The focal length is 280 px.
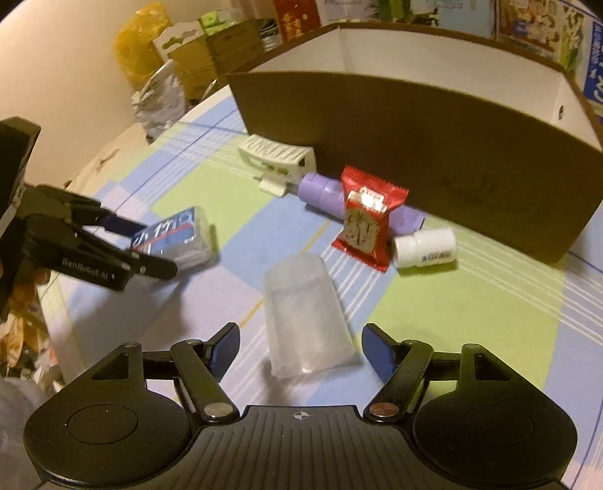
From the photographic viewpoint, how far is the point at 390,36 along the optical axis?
29.3 cm

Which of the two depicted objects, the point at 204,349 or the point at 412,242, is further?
the point at 412,242

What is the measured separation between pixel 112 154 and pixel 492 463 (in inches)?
65.84

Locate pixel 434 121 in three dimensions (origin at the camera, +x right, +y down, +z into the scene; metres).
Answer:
(0.089, -0.093, 0.157)

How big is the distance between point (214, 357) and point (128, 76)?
175.7 centimetres

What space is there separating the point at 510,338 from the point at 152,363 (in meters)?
0.214

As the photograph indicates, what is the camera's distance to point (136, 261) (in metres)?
0.183

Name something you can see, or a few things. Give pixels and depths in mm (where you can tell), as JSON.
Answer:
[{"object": "brown cardboard box", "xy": [433, 147], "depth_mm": 175}, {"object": "red snack packet", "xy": [363, 222], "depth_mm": 190}, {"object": "white rack", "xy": [279, 156], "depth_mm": 254}, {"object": "clear plastic cup", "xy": [307, 316]}, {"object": "white bottle", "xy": [423, 247], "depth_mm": 187}, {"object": "purple tube", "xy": [323, 192], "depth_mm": 235}]

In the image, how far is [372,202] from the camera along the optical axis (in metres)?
0.182

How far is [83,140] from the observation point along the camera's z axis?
1166 mm

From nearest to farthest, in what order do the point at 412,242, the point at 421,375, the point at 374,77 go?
the point at 421,375 < the point at 374,77 < the point at 412,242

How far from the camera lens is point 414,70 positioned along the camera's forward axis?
31.8cm

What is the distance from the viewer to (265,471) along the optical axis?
3.9cm

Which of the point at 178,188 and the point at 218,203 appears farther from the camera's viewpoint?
the point at 178,188

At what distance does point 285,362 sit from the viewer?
0.564 feet

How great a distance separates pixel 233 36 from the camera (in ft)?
3.107

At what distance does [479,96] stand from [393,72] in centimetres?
13.5

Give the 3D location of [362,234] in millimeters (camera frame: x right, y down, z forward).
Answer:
(44, -18, 196)
